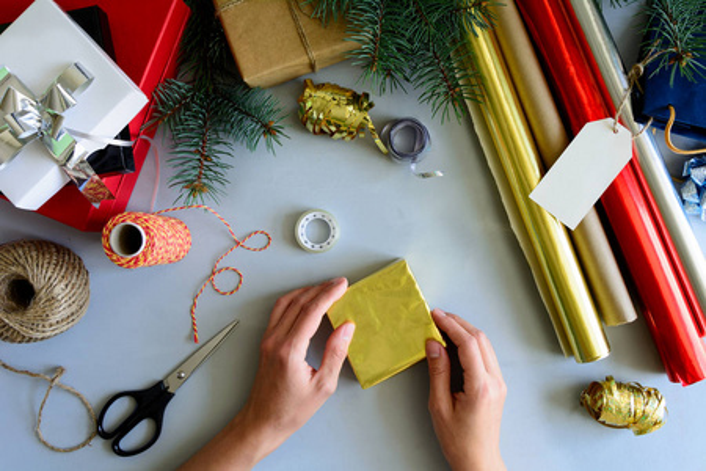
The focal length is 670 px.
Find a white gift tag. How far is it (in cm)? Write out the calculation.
Location: (584, 171)
Edge pixels: (549, 212), (622, 126)
Size in pixels = √((622 - 549)² + (212 - 126)²) = 113 px
Physical size ≈ 10.0 cm
Distance = focal length · physical size / size in pixels = 670 · 10.0 / 113 = 59.3 cm
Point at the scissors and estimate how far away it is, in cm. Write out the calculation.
Location: (156, 397)
Edge pixels: (113, 440), (239, 321)
Size in pixels = √((239 - 113)² + (440 - 321)²) = 173 px
Physical size ≈ 16.3 cm
Distance = focal length · physical size / size in pixels = 670 · 16.3 / 173 = 63.1 cm
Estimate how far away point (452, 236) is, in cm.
64.2
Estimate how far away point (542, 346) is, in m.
0.64
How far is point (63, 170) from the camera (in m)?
0.54
